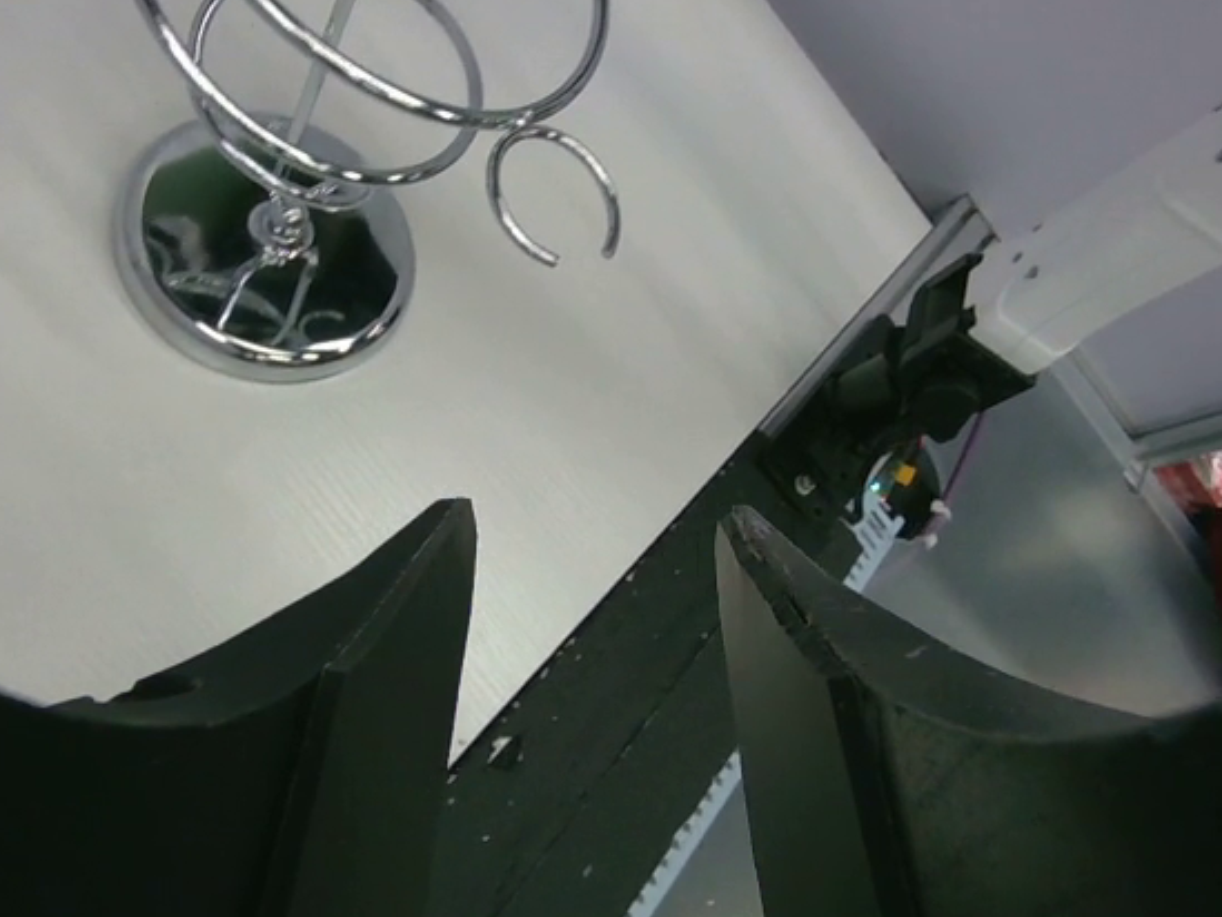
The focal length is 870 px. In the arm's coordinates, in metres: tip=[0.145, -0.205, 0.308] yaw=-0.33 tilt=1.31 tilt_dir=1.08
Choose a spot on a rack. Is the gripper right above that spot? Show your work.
Rack: at (265, 241)
Where the gripper would land: (269, 680)
Offset right in the image: about -0.034 m
Offset up in the image: about 0.205 m
Image right, in the arm's axes = (cos(yaw), sin(yaw)) = (cos(-0.33), sin(-0.33)) = (0.946, -0.324)
Image up, in the arm's axes = (-sin(yaw), cos(yaw)) = (0.324, 0.946)
Move = offset right * image right + offset up * image up = -0.034 * (0.946, -0.324) + 0.205 * (0.324, 0.946) = (0.034, 0.205) m
New position = tip + move = (0.145, -0.205) + (0.034, 0.205) = (0.179, 0.000) m
Distance to move = sqrt(0.034^2 + 0.205^2) = 0.208 m
Lined up (within 0.02 m)? 0.208 >= 0.02, so no
